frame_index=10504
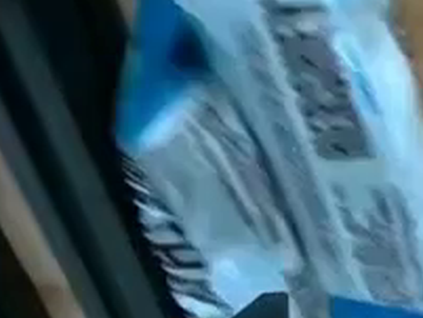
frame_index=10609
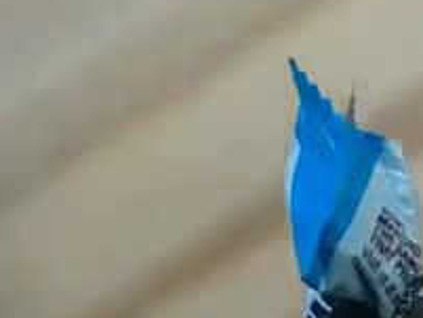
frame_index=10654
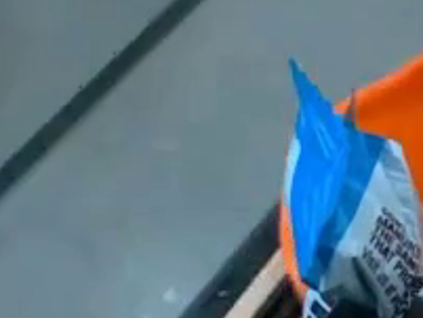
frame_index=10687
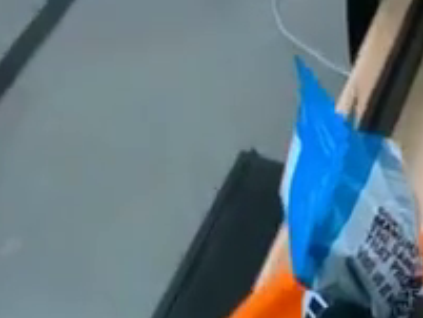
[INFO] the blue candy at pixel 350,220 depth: 10 centimetres
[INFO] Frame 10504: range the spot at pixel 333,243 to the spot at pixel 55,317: 10 centimetres
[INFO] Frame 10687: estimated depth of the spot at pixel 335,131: 11 centimetres
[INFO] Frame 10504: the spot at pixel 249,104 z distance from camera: 10 centimetres
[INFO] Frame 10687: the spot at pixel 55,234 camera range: 147 centimetres
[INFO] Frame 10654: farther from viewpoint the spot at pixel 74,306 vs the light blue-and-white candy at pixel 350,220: the spot at pixel 74,306
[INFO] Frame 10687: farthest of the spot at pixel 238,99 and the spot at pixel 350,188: the spot at pixel 238,99
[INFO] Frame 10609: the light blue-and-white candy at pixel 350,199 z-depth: 10 centimetres
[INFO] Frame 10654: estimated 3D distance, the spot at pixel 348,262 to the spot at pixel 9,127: 181 centimetres
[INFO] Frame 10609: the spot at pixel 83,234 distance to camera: 28 centimetres
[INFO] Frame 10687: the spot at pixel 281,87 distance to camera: 154 centimetres
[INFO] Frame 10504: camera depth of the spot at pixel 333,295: 12 centimetres
